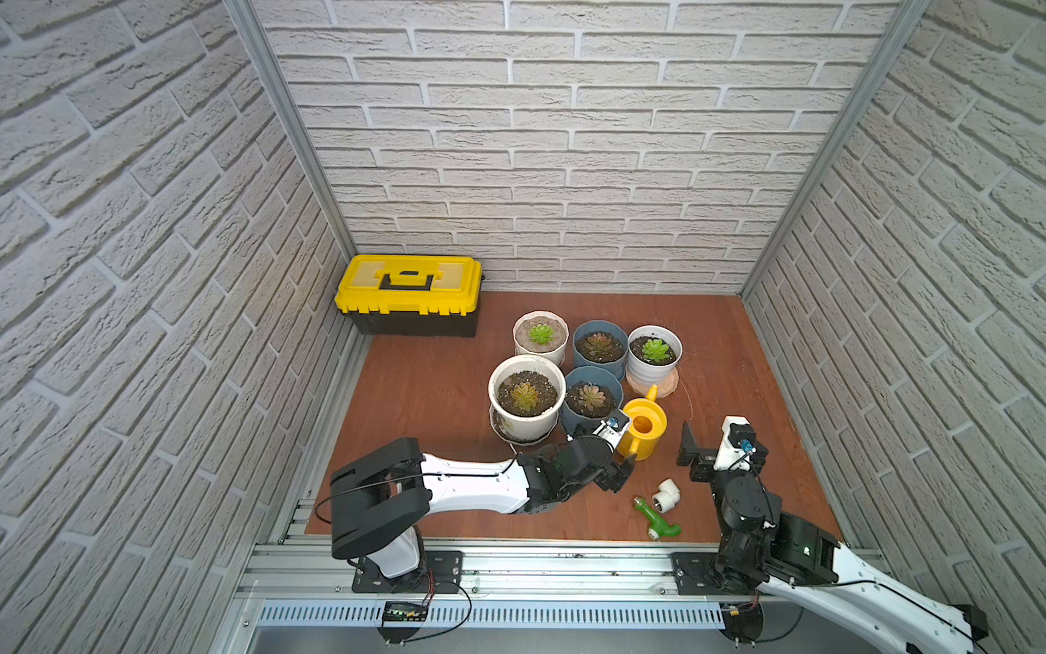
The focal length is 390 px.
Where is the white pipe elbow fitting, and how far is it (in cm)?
(668, 494), 82.7 cm
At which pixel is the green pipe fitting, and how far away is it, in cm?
(658, 529), 78.6 cm
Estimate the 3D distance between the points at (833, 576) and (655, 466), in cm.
38.6
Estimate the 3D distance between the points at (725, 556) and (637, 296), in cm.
77.5
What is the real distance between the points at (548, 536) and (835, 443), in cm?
67.9
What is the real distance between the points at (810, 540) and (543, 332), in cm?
62.7
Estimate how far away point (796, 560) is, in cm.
53.9
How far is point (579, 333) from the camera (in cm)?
99.4
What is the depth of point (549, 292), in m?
1.25
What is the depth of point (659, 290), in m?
1.26
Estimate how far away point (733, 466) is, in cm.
59.2
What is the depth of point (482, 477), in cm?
52.5
